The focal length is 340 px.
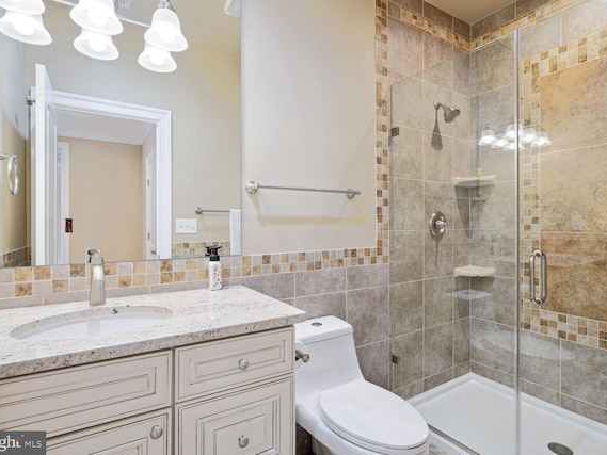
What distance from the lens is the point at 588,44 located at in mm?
1837

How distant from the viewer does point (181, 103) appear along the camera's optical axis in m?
1.46

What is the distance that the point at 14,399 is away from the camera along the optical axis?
0.72 m

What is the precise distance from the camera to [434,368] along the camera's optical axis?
212cm

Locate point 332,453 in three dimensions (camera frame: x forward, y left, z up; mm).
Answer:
(1388, -118, -917)

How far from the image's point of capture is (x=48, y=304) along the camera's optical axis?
1.19 m

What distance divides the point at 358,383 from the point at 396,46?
6.25ft

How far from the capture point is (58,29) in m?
1.22

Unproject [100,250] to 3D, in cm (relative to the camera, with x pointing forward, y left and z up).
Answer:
(129, 75, -9)

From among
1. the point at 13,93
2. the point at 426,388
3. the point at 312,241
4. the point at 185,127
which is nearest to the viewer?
the point at 13,93

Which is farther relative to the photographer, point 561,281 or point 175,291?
point 561,281

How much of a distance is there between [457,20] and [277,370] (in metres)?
2.56

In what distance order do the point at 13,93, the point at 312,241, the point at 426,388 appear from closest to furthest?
1. the point at 13,93
2. the point at 312,241
3. the point at 426,388

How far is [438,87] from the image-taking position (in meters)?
2.02

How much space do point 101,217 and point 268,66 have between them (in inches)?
38.5

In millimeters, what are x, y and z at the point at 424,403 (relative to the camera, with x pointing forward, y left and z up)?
(2036, -725, -1056)

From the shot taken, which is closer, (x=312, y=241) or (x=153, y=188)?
(x=153, y=188)

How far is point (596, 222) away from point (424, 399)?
1400mm

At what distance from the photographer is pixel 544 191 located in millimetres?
1994

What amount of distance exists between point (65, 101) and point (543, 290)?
256 centimetres

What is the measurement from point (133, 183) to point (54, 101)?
0.36 m

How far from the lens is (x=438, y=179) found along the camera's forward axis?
81.0 inches

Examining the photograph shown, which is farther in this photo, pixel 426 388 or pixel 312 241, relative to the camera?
pixel 426 388
